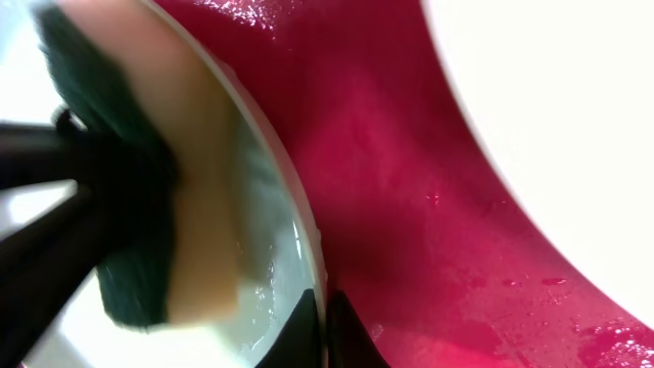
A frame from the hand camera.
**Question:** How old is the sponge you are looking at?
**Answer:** I can't tell how old the sponge is from this photo.

**Question:** What's the spatial distance between the spot at pixel (149, 165) and the sponge near (194, 225)?
**Answer:** About 0.022 m

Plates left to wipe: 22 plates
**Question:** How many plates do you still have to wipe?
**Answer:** I still have 22 plates to wipe.

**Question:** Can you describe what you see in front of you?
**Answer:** I see a two-layered sponge, dark green and yellowish-orange, against a pale, shallow dish on the left, with dark gripper parts beside it. Underneath is a wet, deep red surface with droplets on it. Part of a smooth white round-edged object shows on the right.

**Question:** Please report the distance between the lens and the spot at pixel (471, 128).
**Answer:** About 0.076 m

**Question:** Say which is nearer to the lens: the spot at pixel (56, 341) or the sponge near (194, 225).
**Answer:** The sponge near (194, 225)

